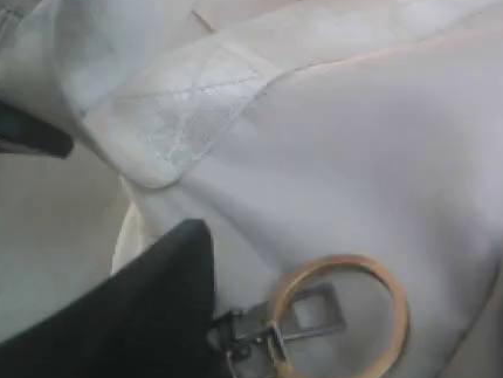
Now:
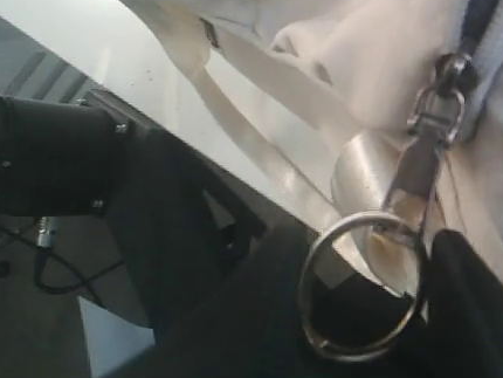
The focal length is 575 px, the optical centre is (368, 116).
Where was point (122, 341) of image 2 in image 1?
out of view
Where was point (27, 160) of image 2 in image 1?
out of view
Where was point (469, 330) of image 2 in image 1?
on the gripper
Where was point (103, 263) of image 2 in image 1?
out of view
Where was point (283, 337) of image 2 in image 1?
on the gripper
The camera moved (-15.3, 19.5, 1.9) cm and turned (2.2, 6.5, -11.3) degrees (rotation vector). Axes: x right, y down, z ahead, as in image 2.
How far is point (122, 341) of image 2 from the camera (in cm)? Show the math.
In image 1: out of view, so can't triangulate
Depth ≈ 36.6 cm
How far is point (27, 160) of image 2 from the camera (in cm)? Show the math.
In image 1: out of view, so can't triangulate
Depth ≈ 45.4 cm
